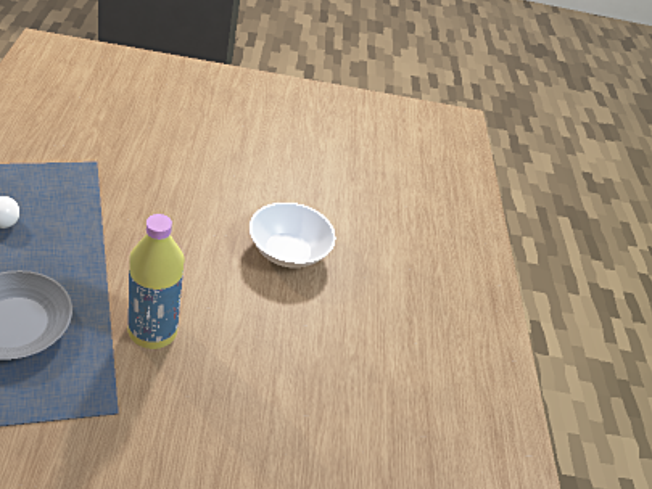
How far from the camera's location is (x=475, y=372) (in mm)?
1057

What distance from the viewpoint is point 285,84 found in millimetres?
1502

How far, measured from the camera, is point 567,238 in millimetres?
2766

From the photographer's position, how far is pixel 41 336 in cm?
93.6

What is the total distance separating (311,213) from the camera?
1173mm

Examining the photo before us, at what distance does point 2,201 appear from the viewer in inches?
40.86

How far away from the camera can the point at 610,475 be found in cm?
206.3
